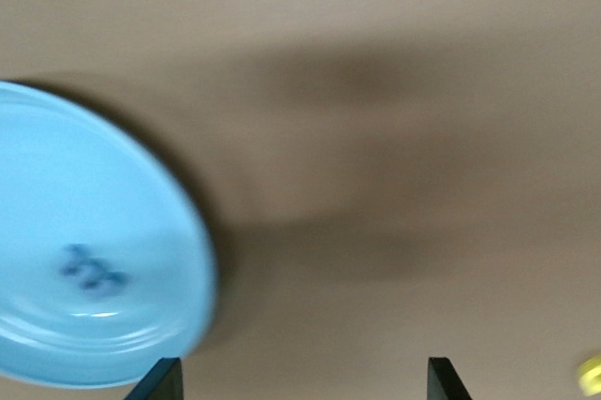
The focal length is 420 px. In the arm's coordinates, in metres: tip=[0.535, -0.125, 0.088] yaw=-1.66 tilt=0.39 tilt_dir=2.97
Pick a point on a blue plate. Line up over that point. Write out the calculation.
Blue plate: pixel (101, 273)
Where the gripper would land: (319, 241)
Offset right in the image: about -0.133 m
Offset up in the image: about -0.017 m
Image right, in the arm's axes = (cos(yaw), sin(yaw)) = (cos(-1.66), sin(-1.66)) = (-0.089, -0.996)
Image up, in the arm's axes = (-sin(yaw), cos(yaw)) = (0.996, -0.089)
Move = offset right * image right + offset up * image up = -0.133 * (-0.089, -0.996) + (-0.017) * (0.996, -0.089) = (-0.005, 0.134) m
Target = tip + move = (0.535, -0.125) + (-0.005, 0.134) = (0.530, 0.009) m
Distance to move = sqrt((-0.005)^2 + 0.134^2) = 0.134 m
Already lined up (within 0.02 m)? 0.134 >= 0.02, so no
